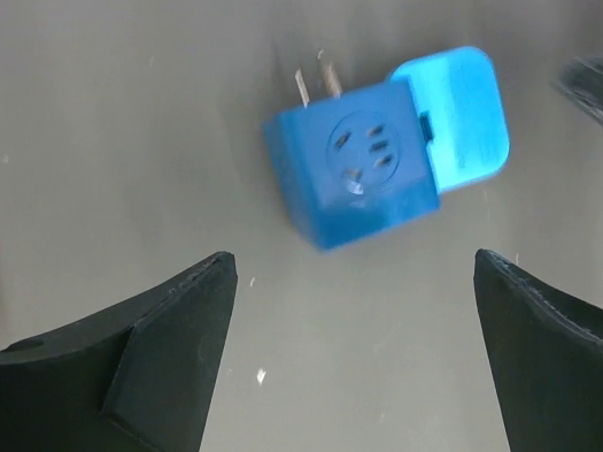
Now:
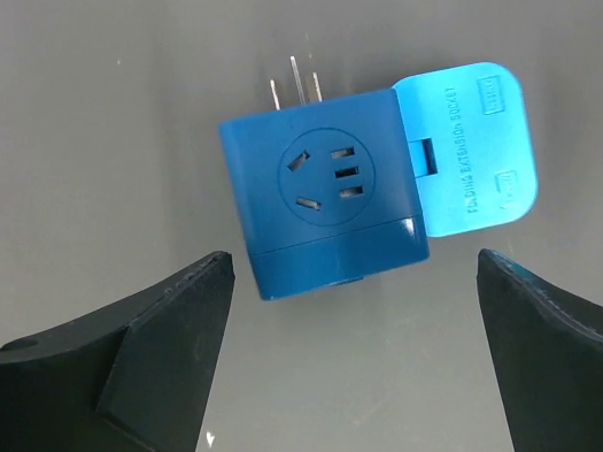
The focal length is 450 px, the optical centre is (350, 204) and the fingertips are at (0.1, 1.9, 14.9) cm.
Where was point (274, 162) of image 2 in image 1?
[324, 143]
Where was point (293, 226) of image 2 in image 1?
[340, 190]
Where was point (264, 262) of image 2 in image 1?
[322, 220]
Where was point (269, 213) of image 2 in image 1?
[322, 184]
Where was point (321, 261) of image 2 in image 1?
[363, 218]
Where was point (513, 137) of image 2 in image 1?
[490, 109]
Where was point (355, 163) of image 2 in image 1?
[385, 138]
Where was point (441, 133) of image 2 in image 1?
[437, 108]
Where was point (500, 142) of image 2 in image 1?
[480, 113]
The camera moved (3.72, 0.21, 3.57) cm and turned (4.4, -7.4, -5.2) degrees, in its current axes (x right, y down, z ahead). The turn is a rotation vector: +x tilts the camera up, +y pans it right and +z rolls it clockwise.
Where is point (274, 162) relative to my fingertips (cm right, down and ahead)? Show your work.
Same point in image 1: (324, 143)
Lens distortion: small
With the camera's turn undone = (324, 143) rotated by (-4.4, 7.4, 5.2) degrees = (386, 178)
Disparity in x = 386 - 274 = 112 px
Pixels from centre = 386 - 350 = 36 px
Depth = (focal length * move right - pixels from centre * move ahead) / disparity = (450 * 3.72 - 36 * 3.57) / 112 = (1674 - 128.52) / 112 = 1545.48 / 112 = 13.8 cm
Right of the camera = (x - centre x) * depth / focal length = (274 - 350) * 13.8 / 450 = -2.3 cm
Down from the camera = (y - centre y) * depth / focal length = (162 - 204) * 13.8 / 450 = -1.3 cm
Offset = (right, down, depth) - fingertips = (-2.3, -1.3, 13.8) - (0.1, 1.9, 14.9) = (-2.4, -3.2, -1.1) cm
Is that point where the fingertips would close? no
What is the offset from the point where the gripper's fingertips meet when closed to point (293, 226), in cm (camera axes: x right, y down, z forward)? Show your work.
Same point in image 1: (340, 190)
Lens distortion: small
With the camera's turn undone = (340, 190) rotated by (-4.4, 7.4, 5.2) degrees = (398, 226)
Disparity in x = 398 - 293 = 105 px
Pixels from centre = 398 - 350 = 48 px
Depth = (focal length * move right - pixels from centre * move ahead) / disparity = (450 * 3.72 - 48 * 3.57) / 105 = (1674 - 171.36) / 105 = 1502.64 / 105 = 14.3 cm
Right of the camera = (x - centre x) * depth / focal length = (293 - 350) * 14.3 / 450 = -1.8 cm
Down from the camera = (y - centre y) * depth / focal length = (226 - 204) * 14.3 / 450 = 0.7 cm
Offset = (right, down, depth) - fingertips = (-1.8, 0.7, 14.3) - (0.1, 1.9, 14.9) = (-1.9, -1.2, -0.6) cm
Is that point where the fingertips would close? maybe
